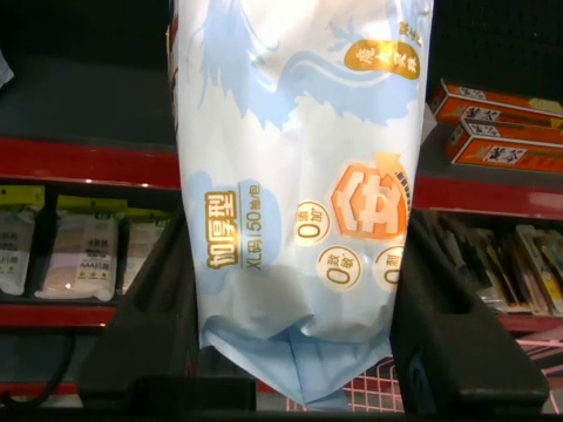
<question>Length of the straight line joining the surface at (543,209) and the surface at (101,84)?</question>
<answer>0.574 m</answer>
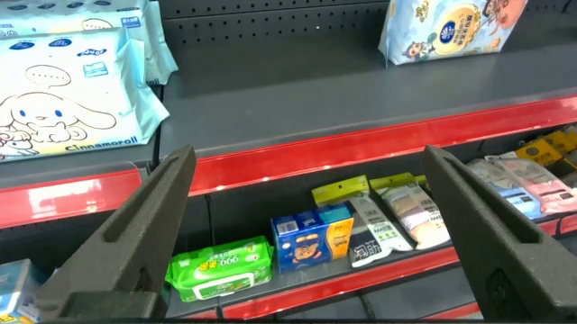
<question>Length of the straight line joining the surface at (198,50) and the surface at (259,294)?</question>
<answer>0.493 m</answer>
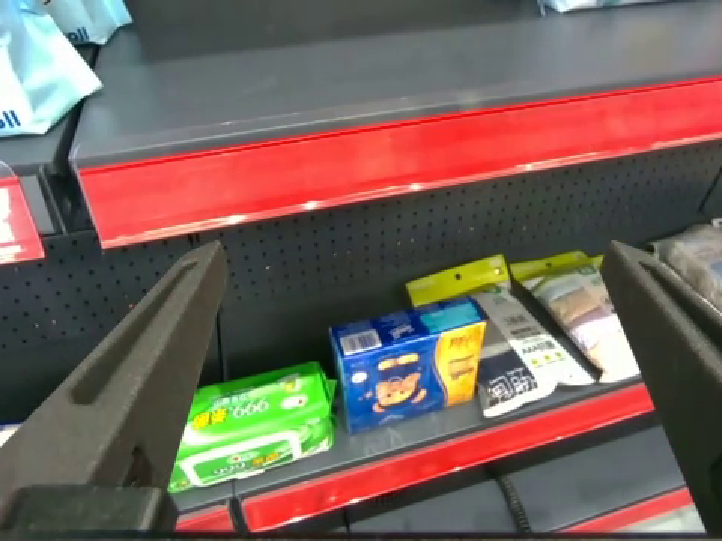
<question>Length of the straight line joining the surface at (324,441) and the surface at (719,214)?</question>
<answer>0.790 m</answer>
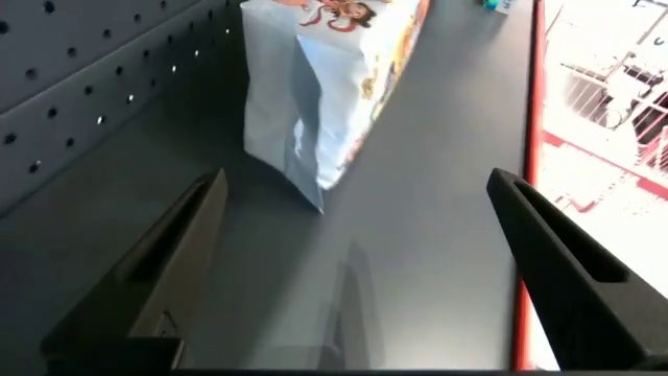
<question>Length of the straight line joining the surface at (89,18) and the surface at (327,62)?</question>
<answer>0.147 m</answer>
